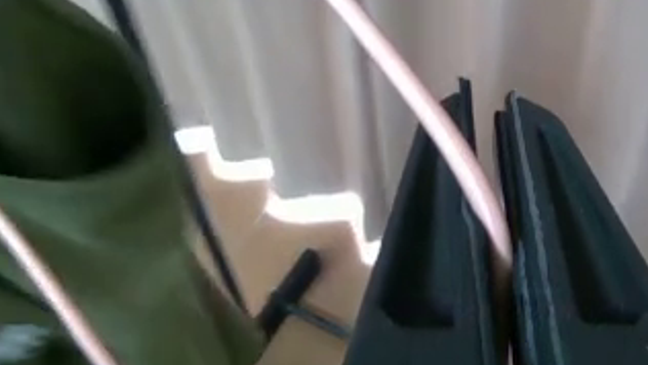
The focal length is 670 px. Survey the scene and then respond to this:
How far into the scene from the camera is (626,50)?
64.9 cm

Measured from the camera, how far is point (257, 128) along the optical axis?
3.915ft

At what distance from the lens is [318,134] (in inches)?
41.88

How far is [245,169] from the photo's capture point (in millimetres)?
1322

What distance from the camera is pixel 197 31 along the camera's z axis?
40.82 inches

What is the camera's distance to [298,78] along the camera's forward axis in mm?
959

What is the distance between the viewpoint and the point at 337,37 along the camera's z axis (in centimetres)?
89.1

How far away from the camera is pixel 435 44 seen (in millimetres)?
766
